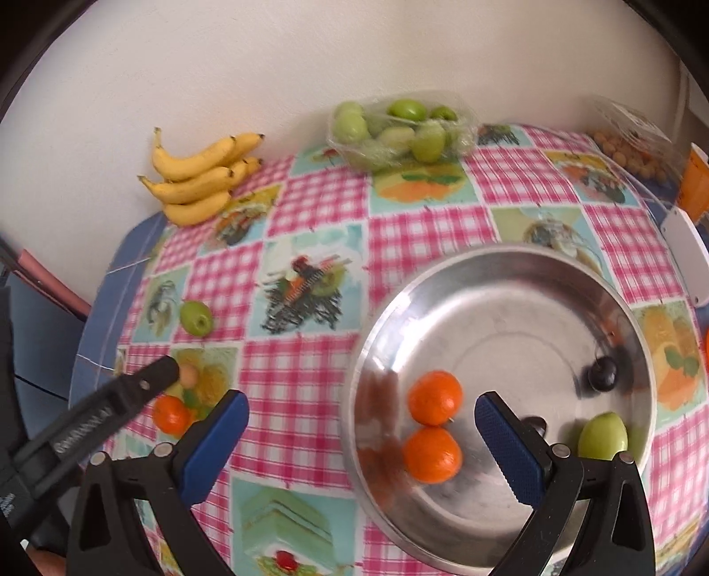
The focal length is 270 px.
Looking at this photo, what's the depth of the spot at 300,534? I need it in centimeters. approx. 15.6 centimeters
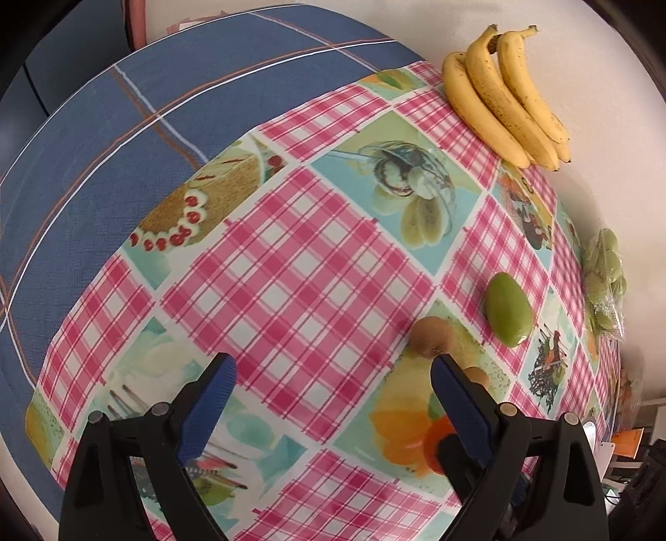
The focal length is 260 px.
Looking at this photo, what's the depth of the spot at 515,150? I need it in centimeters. approx. 21.2 centimeters
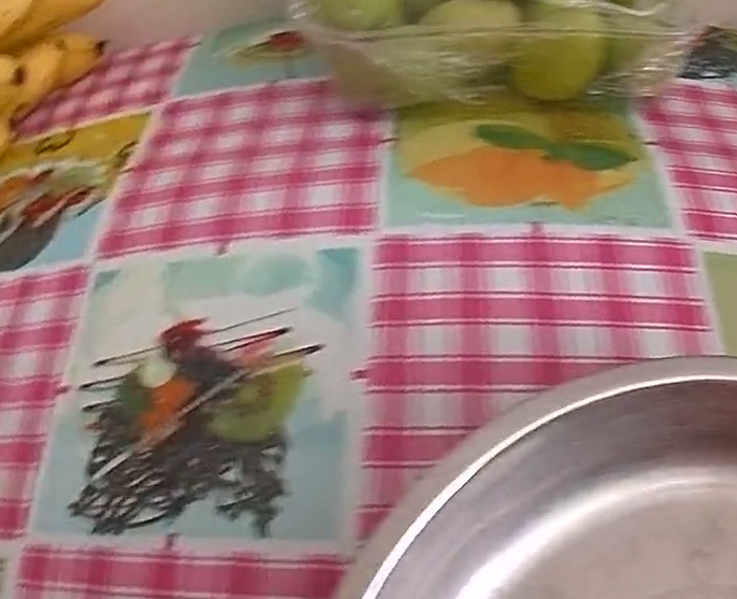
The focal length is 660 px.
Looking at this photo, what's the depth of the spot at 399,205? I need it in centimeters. approx. 27.0 centimeters
